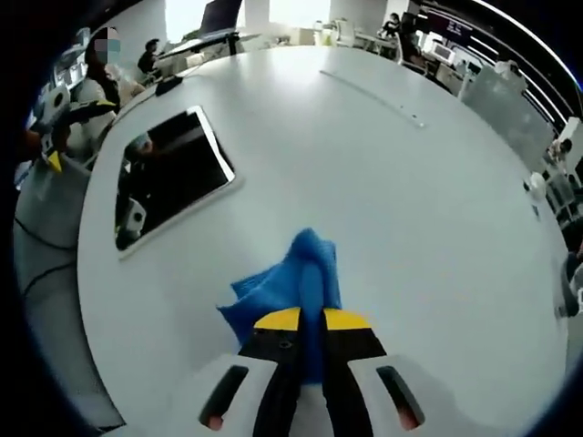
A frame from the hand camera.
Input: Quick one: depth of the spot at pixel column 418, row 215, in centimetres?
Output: 16.9
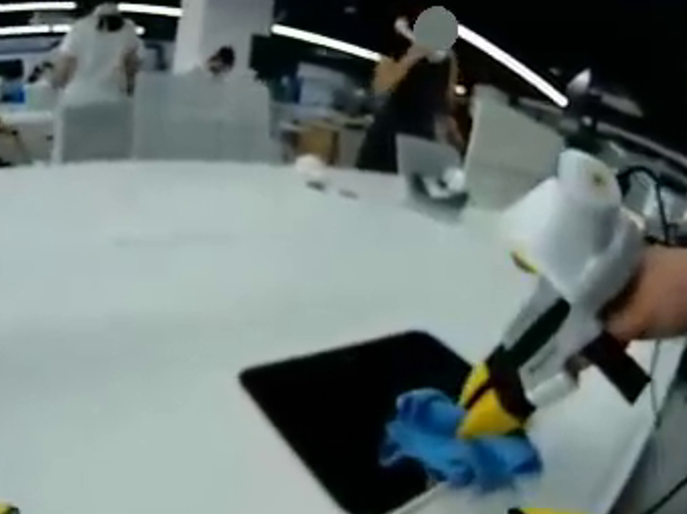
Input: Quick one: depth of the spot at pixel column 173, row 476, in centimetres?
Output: 21.2
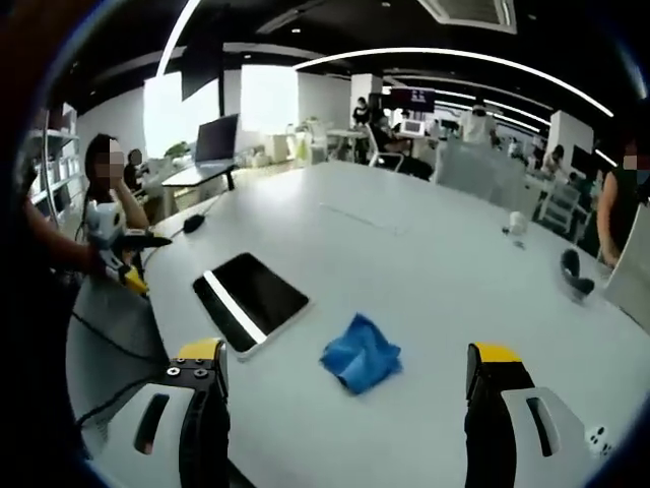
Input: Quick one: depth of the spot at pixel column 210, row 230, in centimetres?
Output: 57.5
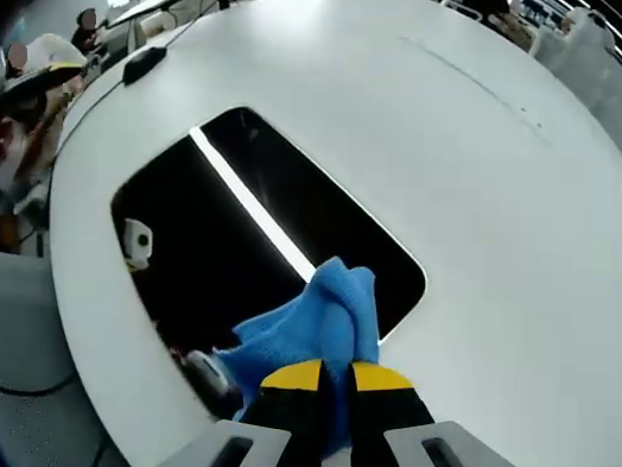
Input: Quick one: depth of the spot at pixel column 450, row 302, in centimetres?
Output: 14.1
